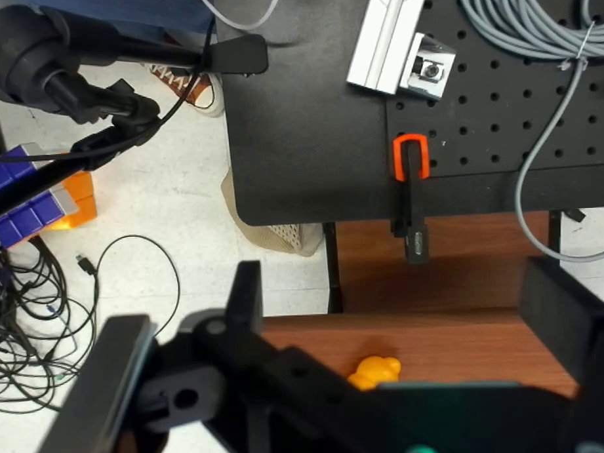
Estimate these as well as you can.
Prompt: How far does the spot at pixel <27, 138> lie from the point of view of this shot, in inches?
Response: That's 52.4 inches.

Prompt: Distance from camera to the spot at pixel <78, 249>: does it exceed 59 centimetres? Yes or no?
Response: Yes.

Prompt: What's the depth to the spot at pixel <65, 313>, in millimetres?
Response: Its depth is about 1436 millimetres.

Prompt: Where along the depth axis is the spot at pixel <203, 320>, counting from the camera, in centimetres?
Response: The camera is 11.5 centimetres from the spot at pixel <203, 320>.

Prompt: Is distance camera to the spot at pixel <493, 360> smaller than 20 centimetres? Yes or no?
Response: No.

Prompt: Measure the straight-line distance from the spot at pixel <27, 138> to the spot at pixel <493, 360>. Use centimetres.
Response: The distance is about 133.6 centimetres.

